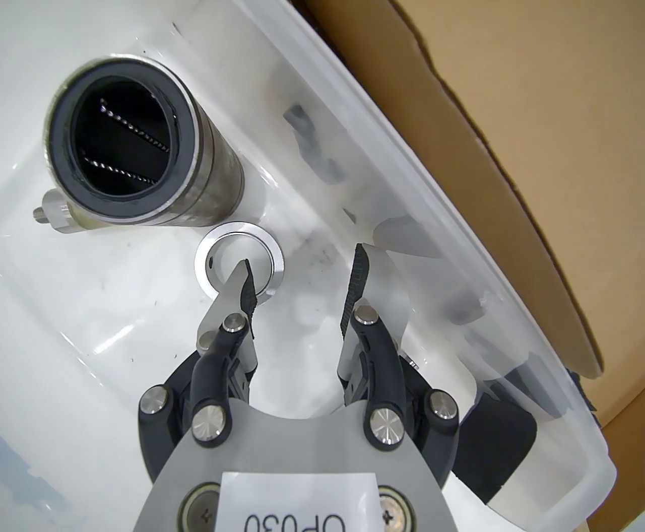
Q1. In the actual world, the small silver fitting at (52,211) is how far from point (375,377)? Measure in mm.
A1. 170 mm.

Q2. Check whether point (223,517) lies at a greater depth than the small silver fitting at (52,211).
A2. No.

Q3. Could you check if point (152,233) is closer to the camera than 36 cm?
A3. Yes.

